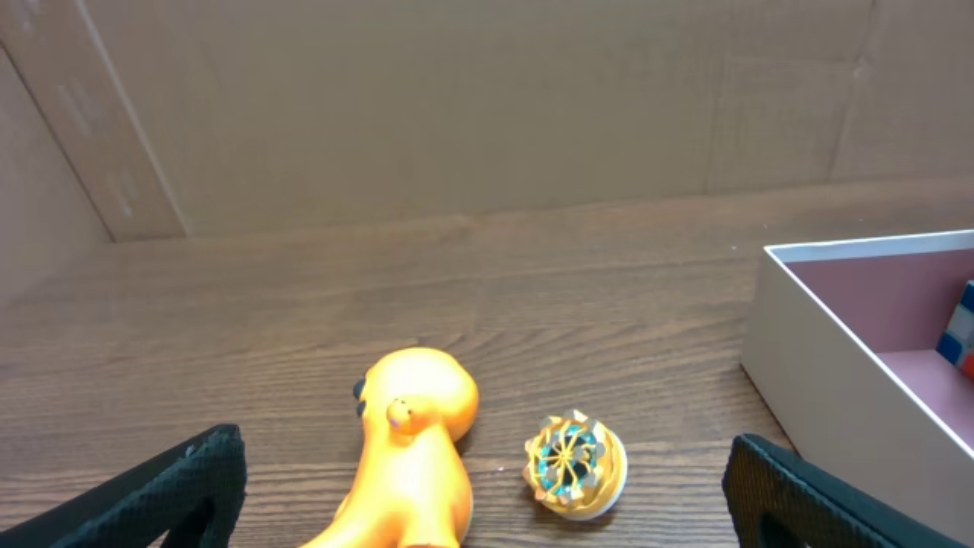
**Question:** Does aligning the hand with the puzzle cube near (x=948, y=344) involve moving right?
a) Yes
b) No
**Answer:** a)

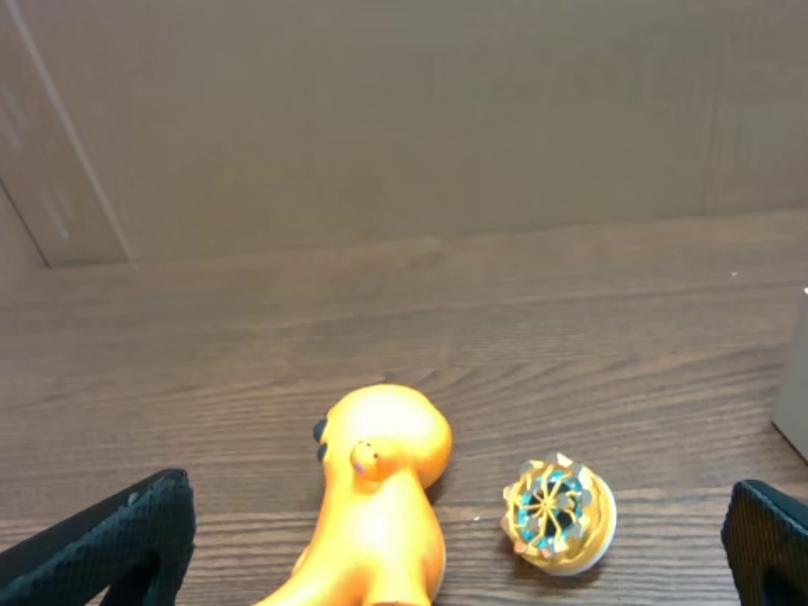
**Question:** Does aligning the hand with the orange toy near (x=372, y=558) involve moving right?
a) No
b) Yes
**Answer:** a)

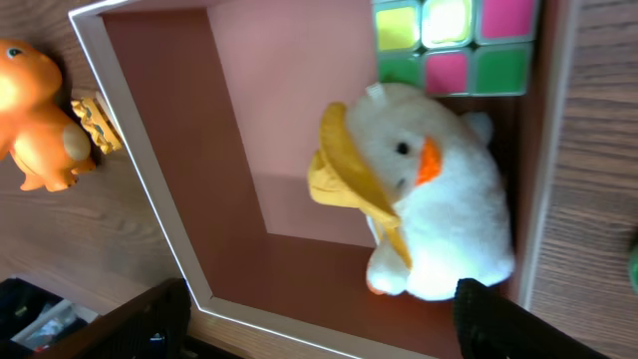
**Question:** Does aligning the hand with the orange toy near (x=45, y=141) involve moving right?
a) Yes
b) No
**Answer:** b)

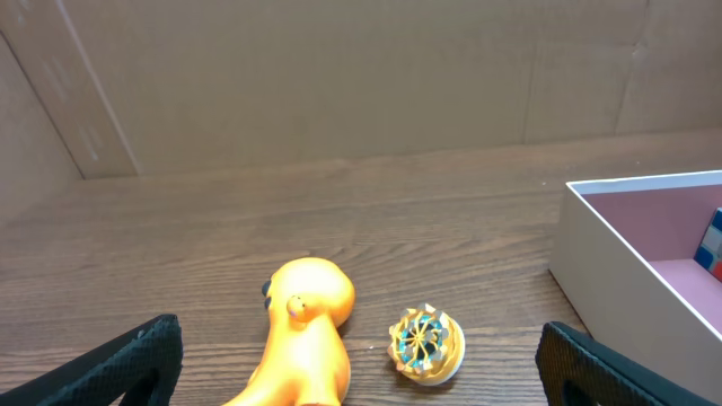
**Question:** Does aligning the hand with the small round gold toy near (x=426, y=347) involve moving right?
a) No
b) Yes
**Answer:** b)

